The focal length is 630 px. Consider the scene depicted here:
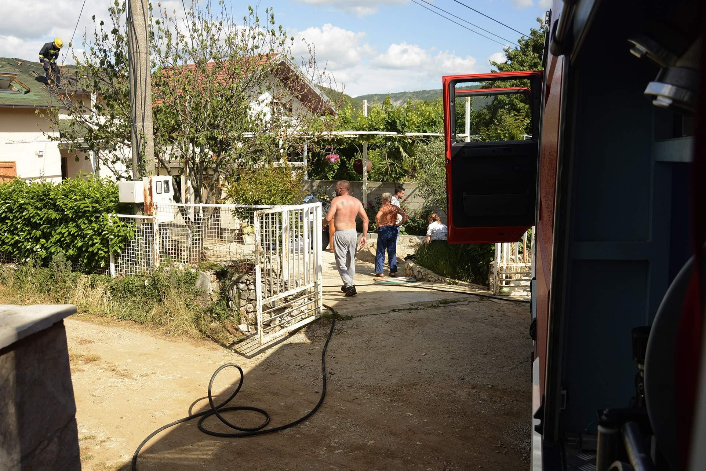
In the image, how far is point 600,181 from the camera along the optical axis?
3015mm

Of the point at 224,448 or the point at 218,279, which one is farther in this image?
the point at 218,279

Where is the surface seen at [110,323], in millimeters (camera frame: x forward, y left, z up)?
(8174, 3155, -1147)

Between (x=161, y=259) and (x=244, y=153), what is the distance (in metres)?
3.13

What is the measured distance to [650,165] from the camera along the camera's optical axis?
298 centimetres

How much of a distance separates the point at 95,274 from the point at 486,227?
5948 mm

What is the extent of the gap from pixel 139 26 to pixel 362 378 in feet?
19.5

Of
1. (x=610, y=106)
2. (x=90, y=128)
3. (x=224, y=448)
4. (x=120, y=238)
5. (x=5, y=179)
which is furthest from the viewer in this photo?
(x=5, y=179)

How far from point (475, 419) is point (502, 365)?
1360 millimetres

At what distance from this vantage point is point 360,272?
42.3ft

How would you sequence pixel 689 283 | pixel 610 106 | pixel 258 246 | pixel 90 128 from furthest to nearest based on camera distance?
pixel 90 128, pixel 258 246, pixel 610 106, pixel 689 283

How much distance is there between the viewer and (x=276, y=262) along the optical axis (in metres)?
7.78

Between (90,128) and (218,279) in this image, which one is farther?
(90,128)

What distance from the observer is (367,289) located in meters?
10.6

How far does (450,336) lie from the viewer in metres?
7.52

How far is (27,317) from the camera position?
2.72 m

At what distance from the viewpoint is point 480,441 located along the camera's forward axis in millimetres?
4901

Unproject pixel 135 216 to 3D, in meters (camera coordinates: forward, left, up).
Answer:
(8.67, 2.99, 0.26)

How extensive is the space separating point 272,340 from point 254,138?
4.74 metres

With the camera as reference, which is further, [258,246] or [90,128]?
[90,128]

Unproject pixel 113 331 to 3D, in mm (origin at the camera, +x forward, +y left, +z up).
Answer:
(7811, 2969, -1187)

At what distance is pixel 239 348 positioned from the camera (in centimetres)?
725

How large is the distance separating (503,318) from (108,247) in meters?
5.53
